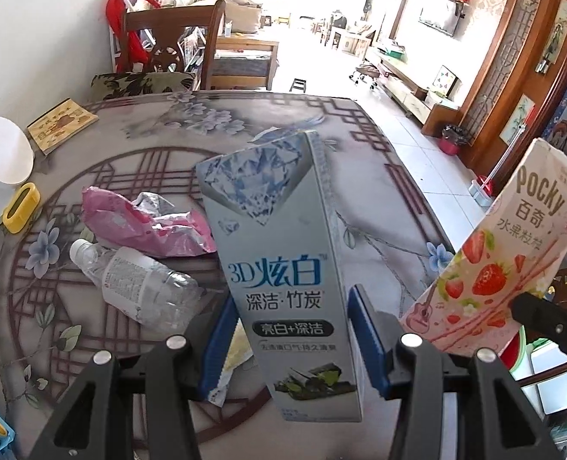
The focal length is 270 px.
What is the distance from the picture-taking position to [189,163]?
388mm

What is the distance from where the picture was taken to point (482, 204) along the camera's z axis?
1.699 meters

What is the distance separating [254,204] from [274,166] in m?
0.016

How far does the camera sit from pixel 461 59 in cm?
187.7

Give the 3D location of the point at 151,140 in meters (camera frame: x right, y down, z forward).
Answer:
(-0.239, -0.159, 0.414)

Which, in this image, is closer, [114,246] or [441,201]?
[114,246]

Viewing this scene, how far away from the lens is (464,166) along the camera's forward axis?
204.9 centimetres

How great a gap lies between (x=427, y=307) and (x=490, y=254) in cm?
5.6

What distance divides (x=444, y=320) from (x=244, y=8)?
3.660 m

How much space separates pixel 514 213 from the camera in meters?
0.103

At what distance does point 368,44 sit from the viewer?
342.3 centimetres

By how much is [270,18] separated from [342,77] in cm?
259.2

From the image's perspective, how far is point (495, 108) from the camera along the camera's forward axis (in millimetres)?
1547

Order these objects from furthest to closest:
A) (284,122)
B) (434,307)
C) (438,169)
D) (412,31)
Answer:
(412,31) → (438,169) → (284,122) → (434,307)

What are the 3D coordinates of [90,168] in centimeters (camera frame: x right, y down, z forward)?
(-33.3, -10.3, 35.6)

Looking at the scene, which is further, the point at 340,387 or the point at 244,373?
the point at 244,373

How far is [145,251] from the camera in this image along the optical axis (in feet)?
0.820

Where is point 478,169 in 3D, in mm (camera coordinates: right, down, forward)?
(1817, -560, 1940)

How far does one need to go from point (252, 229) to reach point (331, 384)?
8.4cm

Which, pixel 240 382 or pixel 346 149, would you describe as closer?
pixel 240 382

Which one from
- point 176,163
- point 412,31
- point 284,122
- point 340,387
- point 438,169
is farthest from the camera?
point 412,31

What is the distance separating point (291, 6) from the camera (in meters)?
3.762

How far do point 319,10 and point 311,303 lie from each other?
223.99 inches
